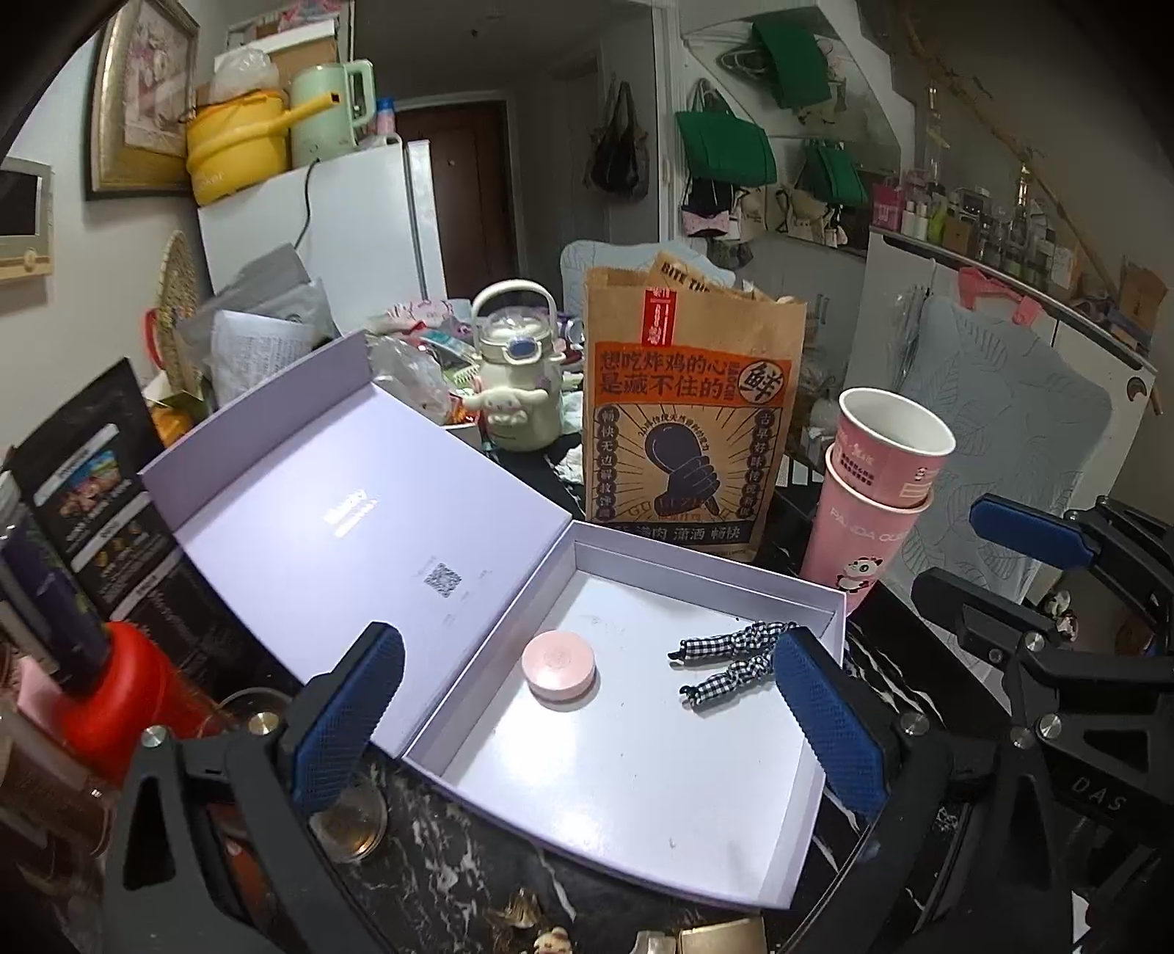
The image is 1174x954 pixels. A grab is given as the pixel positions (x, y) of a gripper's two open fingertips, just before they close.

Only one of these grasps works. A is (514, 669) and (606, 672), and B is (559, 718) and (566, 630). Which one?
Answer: B

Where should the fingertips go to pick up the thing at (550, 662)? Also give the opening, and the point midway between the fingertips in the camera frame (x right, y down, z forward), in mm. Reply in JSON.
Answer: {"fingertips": [[539, 725], [583, 624]], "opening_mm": 89, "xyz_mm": [-16, 125, 305]}

